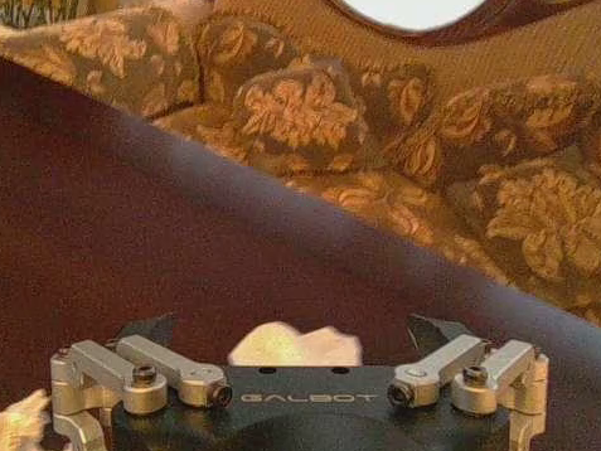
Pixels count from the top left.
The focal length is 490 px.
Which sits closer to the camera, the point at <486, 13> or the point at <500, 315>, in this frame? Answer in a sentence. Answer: That's the point at <500, 315>.
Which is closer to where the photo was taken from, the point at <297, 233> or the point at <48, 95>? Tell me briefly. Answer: The point at <297, 233>.
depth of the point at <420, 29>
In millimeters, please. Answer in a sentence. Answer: I'd say 1465 mm.
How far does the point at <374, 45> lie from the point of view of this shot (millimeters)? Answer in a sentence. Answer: It's roughly 1437 mm from the lens.
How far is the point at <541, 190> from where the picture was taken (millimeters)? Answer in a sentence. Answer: It's roughly 1141 mm from the lens.
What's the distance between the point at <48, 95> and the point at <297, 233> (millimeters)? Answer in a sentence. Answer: I get 294 mm.
